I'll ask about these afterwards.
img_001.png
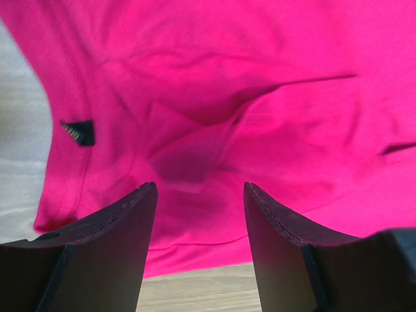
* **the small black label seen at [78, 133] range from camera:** 160 mm
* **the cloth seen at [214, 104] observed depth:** 168 mm
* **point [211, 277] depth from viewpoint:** 236 mm
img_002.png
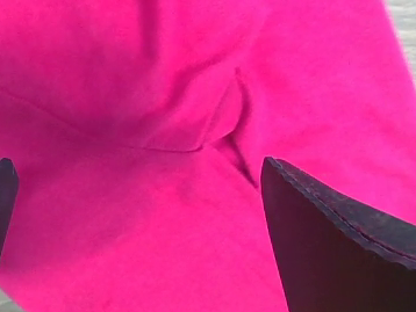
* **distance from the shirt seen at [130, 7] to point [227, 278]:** 146 mm
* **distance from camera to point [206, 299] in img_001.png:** 248 mm
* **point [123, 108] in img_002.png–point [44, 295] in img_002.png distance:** 93 mm
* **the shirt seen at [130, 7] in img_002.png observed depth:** 173 mm
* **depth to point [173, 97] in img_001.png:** 161 mm
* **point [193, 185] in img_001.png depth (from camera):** 179 mm
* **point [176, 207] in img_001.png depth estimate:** 185 mm
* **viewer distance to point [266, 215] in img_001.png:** 94 mm
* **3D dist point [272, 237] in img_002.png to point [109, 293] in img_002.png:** 102 mm
